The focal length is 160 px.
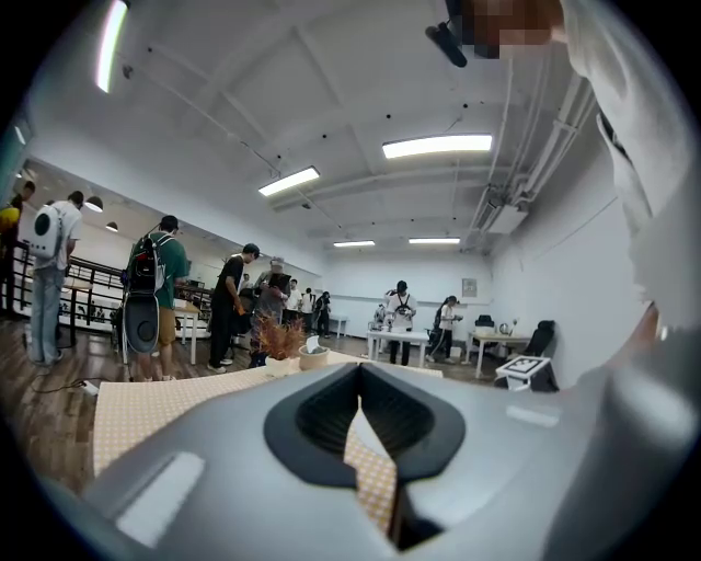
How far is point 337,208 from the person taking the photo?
3912 millimetres

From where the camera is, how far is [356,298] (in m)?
5.64

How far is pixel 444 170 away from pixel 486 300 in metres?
4.00

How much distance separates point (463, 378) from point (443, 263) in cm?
351.8

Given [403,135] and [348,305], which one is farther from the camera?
[348,305]

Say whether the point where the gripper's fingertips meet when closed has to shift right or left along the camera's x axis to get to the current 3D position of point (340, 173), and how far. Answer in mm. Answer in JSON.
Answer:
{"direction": "left", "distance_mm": 281}

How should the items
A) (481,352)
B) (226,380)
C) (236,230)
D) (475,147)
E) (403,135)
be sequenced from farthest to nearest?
(236,230), (481,352), (403,135), (475,147), (226,380)

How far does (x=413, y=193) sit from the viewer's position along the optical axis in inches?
121.33

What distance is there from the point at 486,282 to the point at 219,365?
21.356 ft

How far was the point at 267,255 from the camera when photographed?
3979mm

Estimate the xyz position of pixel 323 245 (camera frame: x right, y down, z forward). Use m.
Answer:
(-1.130, -1.272, 6.033)

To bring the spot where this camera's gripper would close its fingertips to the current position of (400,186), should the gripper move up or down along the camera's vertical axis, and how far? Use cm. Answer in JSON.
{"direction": "up", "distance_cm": 175.2}

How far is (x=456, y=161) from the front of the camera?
2.16 m

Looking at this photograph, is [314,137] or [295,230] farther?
[295,230]

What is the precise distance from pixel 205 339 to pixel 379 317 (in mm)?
4001

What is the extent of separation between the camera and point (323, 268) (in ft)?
20.20

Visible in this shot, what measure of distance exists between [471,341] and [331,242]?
510.5 centimetres

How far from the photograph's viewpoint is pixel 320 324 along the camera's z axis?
532.0 cm

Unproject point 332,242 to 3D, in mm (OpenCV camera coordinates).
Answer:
(-729, -1266, 5486)

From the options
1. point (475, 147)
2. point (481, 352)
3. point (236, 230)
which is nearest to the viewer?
point (475, 147)

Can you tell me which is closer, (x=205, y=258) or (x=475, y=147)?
(x=475, y=147)

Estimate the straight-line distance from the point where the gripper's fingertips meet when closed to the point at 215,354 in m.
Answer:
2.56

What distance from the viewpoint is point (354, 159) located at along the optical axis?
2.56m

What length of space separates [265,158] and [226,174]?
3.182ft

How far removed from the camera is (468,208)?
123.36 inches

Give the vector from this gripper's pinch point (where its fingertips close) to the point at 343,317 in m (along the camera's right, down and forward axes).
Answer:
(-0.365, 1.204, 5.368)

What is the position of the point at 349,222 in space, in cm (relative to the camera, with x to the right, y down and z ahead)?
(-11.2, -160.0, 448.3)
